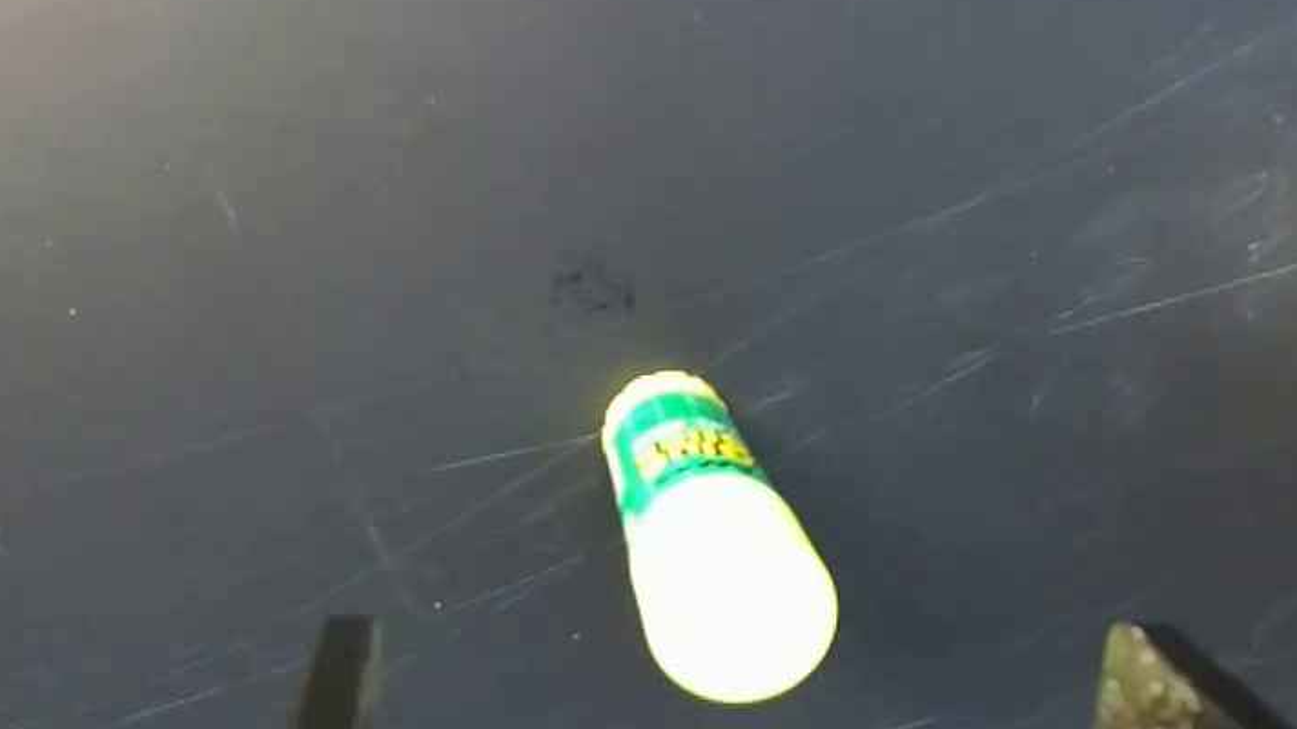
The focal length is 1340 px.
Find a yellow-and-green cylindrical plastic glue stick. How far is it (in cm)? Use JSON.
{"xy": [736, 596], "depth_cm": 20.9}
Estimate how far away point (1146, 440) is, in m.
0.317
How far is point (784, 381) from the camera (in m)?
0.314
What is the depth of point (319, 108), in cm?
29.6
